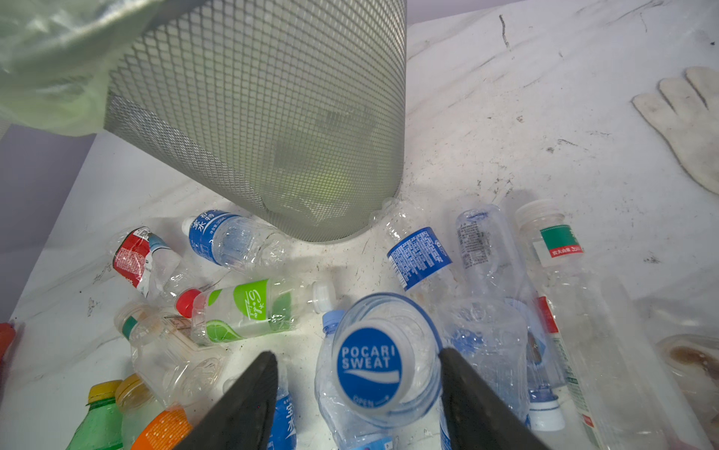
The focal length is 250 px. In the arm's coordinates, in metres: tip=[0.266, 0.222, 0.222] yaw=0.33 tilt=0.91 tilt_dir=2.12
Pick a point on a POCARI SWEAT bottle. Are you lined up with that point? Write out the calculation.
POCARI SWEAT bottle: pixel (369, 366)
Spot straight below the gripper: (352, 361)
Gap right in the image ≈ 0.007 m
Gap up in the image ≈ -0.001 m
Image right, in the arm's axes = (cos(yaw), sin(yaw)) = (cos(0.33), sin(0.33)) = (0.946, 0.324)
Image up, in the arm's axes = (-sin(yaw), cos(yaw)) = (-0.324, 0.946)
Move = gap right × image right + gap up × image up = 0.007 × (0.946, 0.324) + (-0.001) × (-0.324, 0.946) = (0.007, 0.001) m
New position = tip + move = (0.266, 0.222) + (0.007, 0.001) = (0.273, 0.223) m
Length of the move = √(0.007² + 0.001²) = 0.007 m
Lined up (within 0.02 m)? 0.007 < 0.02, so yes
